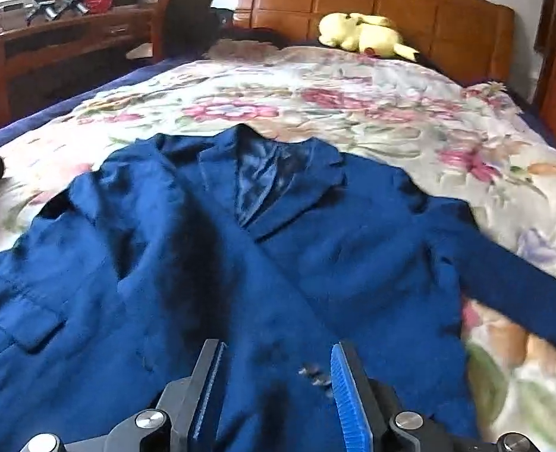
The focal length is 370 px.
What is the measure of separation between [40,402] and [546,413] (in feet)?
1.130

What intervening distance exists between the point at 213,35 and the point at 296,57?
0.443m

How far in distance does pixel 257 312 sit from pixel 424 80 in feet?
4.326

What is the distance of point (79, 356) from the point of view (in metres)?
0.199

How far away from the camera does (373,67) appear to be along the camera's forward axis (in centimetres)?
132.9

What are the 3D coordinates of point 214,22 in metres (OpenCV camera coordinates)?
(-0.294, -0.959, 1.522)

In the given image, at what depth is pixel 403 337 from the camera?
0.247 m

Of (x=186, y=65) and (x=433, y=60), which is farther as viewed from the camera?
(x=433, y=60)

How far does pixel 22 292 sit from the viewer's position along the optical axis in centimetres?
23.4

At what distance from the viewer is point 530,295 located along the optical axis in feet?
0.985

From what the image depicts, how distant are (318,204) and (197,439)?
0.354 m

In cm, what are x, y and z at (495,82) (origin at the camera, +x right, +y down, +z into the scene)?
(92.0, -63.0, 128.5)

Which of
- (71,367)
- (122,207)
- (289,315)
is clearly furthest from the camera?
(122,207)

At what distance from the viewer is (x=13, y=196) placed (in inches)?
15.35

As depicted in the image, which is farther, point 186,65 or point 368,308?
point 186,65

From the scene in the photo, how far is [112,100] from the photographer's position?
769mm

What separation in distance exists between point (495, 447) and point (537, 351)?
10.65 inches

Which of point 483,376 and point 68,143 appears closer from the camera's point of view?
point 483,376

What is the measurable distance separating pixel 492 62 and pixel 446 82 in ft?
1.516

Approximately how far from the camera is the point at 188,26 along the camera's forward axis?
1.311 metres

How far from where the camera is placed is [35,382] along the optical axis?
0.172 meters

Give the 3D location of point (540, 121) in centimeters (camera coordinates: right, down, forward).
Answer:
(99.2, -42.1, 109.6)

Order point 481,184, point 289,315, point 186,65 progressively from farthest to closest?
point 186,65 > point 481,184 > point 289,315
